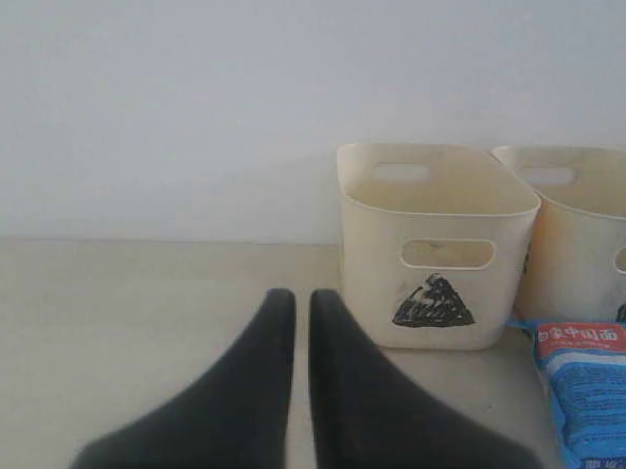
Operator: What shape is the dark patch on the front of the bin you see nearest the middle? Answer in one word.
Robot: Triangle
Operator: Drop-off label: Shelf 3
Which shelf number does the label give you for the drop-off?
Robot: Shelf 3
Operator: From where the camera stands, is the triangle bin @ (433,245) or the surface at (404,204) closer?
Robot: triangle bin @ (433,245)
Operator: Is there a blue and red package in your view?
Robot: Yes, there is.
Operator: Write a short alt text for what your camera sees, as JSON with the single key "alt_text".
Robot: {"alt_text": "Two cream-coloured bins with handle cutouts stand against a plain wall, with a packaged item in front of one."}
